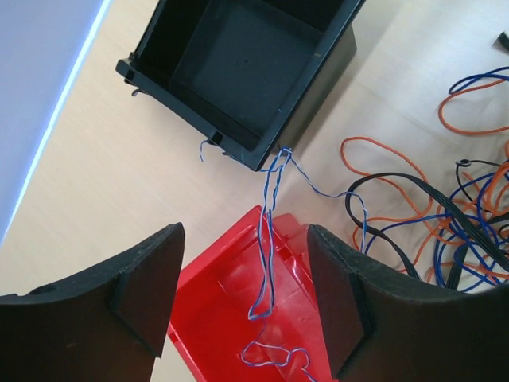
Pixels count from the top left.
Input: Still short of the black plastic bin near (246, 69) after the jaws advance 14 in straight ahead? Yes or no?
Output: no
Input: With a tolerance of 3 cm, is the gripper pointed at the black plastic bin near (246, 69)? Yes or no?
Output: yes
